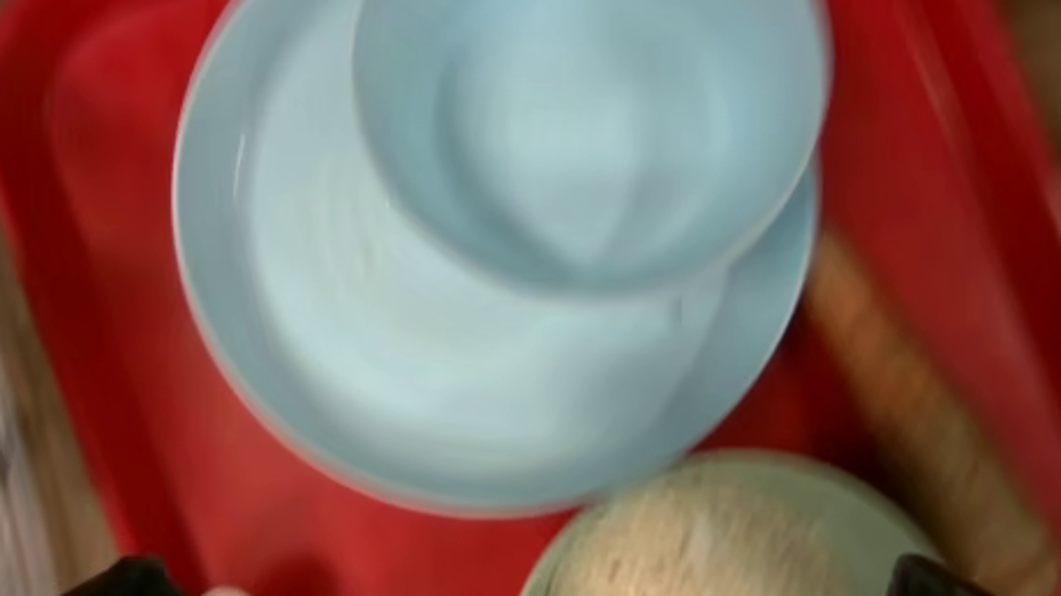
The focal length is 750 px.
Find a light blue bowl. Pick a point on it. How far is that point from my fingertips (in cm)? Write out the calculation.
Where the fingertips would meet: at (527, 595), depth ≈ 9.5 cm
Light blue bowl: at (592, 51), depth ≈ 23.0 cm
Ahead = object depth − fingertip depth = 23.0 − 9.5 = 13.5 cm
Right of the fingertips ≈ 1.9 cm
Down from the fingertips ≈ -11.9 cm
Straight-line distance = √(ahead² + right² + down²) = √(13.5² + 1.9² + (-11.9)²) = 18.1 cm
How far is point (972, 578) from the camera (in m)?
0.204
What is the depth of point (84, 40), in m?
0.237
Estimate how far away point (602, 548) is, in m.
0.218
